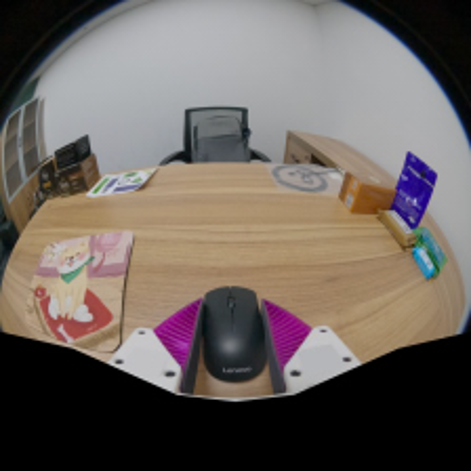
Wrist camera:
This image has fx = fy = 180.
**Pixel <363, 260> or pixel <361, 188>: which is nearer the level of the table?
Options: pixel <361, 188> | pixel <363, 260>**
pixel <363, 260>

